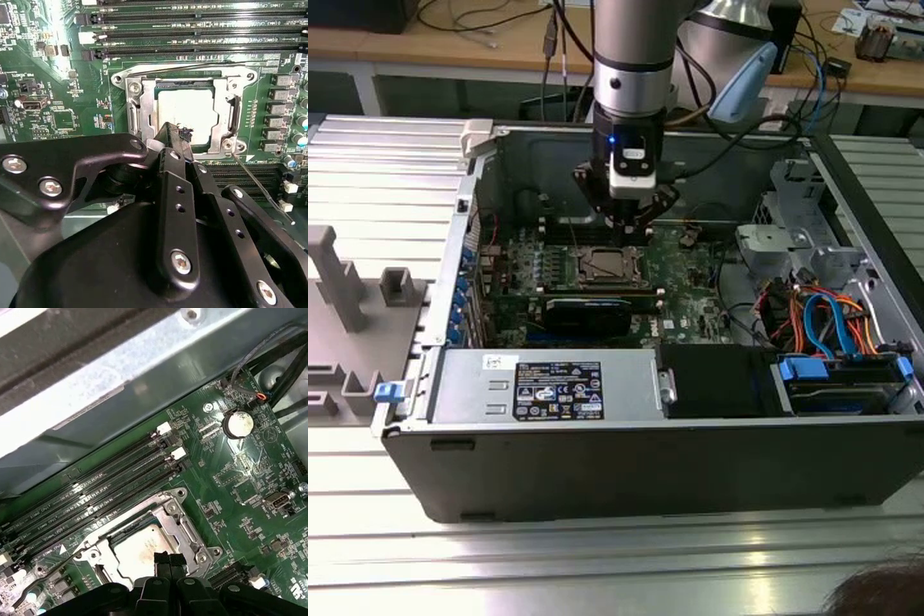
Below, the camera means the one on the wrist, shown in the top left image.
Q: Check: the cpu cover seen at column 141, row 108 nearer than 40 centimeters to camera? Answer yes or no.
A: yes
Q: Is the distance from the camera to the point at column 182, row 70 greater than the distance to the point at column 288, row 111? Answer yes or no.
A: no
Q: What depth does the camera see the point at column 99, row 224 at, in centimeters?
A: 7.6
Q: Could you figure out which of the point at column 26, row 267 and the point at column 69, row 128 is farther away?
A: point at column 69, row 128
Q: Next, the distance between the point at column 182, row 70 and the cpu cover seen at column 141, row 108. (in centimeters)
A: 4.2
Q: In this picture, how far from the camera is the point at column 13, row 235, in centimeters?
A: 6.7
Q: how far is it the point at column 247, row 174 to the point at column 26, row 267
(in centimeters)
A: 18.9
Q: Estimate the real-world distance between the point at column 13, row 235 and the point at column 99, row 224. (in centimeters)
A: 2.3
